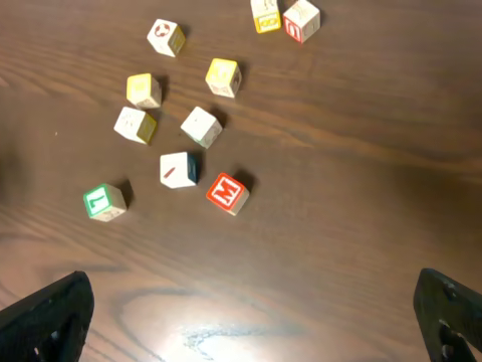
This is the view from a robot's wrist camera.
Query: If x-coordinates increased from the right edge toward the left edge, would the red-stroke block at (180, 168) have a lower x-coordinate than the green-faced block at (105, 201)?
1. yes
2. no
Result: 1
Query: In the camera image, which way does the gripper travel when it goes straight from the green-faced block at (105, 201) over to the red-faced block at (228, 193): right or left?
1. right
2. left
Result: 1
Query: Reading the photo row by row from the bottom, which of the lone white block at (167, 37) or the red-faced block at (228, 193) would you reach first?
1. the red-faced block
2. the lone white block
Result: 1
